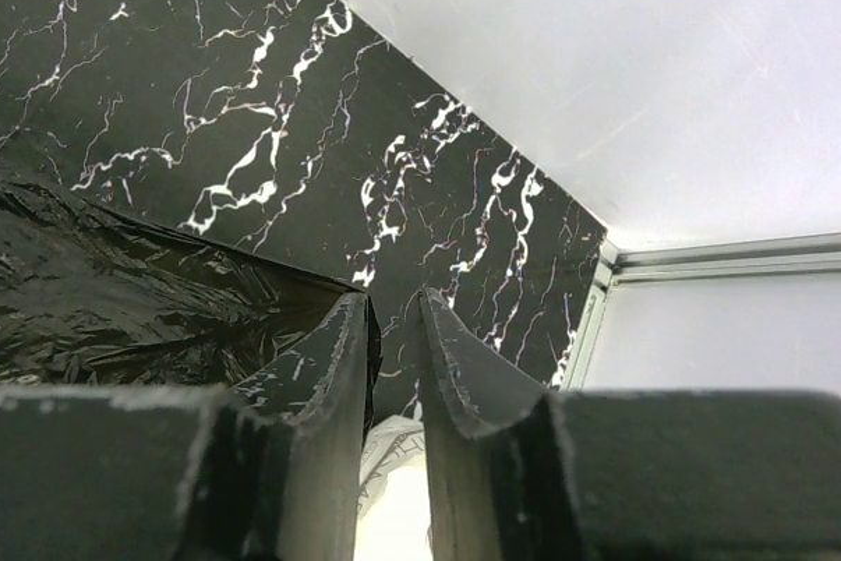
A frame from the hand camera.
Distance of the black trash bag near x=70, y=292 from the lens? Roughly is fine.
34cm
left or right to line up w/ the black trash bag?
left
